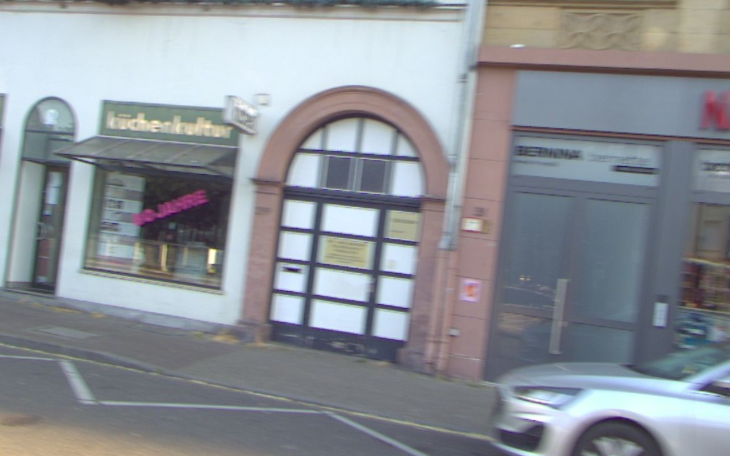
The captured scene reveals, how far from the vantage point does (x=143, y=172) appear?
11.1m

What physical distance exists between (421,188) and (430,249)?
969 millimetres

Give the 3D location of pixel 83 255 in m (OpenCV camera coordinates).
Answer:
(-4.88, 0.46, 11.34)

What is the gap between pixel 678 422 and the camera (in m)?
4.74

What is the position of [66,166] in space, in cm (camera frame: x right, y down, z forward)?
(-553, -110, 1221)

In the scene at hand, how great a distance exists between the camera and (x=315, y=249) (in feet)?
34.4

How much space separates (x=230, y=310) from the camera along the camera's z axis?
34.6 ft

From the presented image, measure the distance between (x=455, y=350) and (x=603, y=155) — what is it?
3.35m

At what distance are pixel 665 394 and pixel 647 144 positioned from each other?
525cm

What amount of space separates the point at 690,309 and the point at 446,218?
5140 millimetres

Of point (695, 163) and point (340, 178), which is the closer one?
point (695, 163)

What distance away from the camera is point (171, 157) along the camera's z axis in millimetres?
10261

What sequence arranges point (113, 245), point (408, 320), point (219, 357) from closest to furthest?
1. point (219, 357)
2. point (408, 320)
3. point (113, 245)

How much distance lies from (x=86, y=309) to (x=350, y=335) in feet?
15.3

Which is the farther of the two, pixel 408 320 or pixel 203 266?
pixel 203 266

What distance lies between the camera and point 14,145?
11823 millimetres

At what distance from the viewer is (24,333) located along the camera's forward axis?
8.88 meters

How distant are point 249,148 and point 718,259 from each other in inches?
331

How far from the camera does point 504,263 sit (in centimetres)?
961

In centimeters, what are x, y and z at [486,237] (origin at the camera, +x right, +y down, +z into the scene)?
(174, 13, 963)

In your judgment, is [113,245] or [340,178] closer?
[340,178]

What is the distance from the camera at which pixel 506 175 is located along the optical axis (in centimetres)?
963

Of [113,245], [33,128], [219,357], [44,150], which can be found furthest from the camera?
[33,128]
